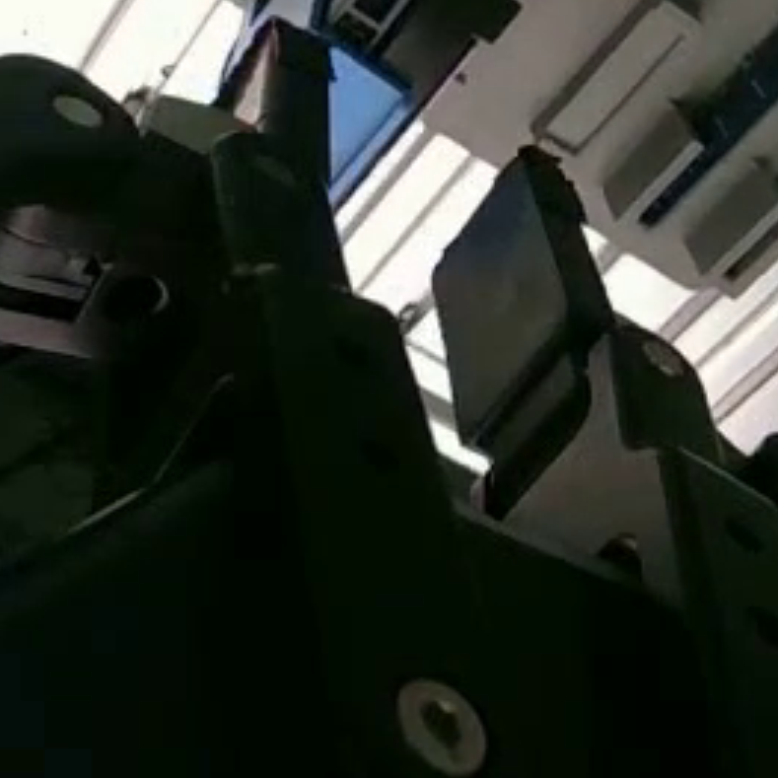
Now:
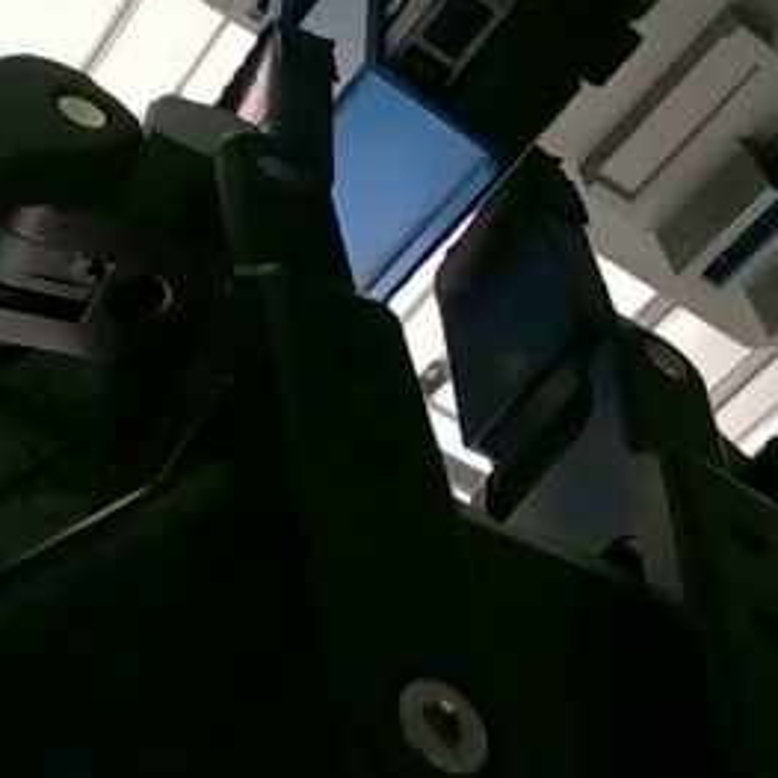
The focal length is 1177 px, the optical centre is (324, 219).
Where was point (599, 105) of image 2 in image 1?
[547, 69]
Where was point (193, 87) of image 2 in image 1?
[190, 60]
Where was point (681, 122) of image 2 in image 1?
[618, 85]
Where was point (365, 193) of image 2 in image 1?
hidden
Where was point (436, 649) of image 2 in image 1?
on the gripper
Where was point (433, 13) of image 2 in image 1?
out of view
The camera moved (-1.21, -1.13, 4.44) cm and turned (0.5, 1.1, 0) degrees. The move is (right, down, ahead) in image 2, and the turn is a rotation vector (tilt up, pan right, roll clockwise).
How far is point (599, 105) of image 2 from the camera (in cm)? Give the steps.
Match in image 1: (547, 69)
Lens distortion: small
Without the rotation = (547, 69) rotated by (-0.5, -1.1, 0) degrees = (523, 80)
Parallax in x = 523 - 599 = -76 px
Pixels from centre = 523 - 324 = 199 px
Depth = (focal length * move right - pixels from centre * move ahead) / parallax = (1177 * (-1.21) - 199 * 4.44) / (-76) = (-1424.17 - 883.56) / (-76) = -2307.73 / (-76) = 30.4 cm
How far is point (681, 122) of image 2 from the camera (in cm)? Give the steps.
Match in image 1: (618, 85)
Lens distortion: small
Without the rotation = (618, 85) rotated by (-0.5, -1.1, 0) degrees = (594, 96)
Parallax in x = 594 - 681 = -87 px
Pixels from centre = 594 - 324 = 270 px
Depth = (focal length * move right - pixels from centre * move ahead) / parallax = (1177 * (-1.21) - 270 * 4.44) / (-87) = (-1424.17 - 1198.8) / (-87) = -2622.97 / (-87) = 30.1 cm
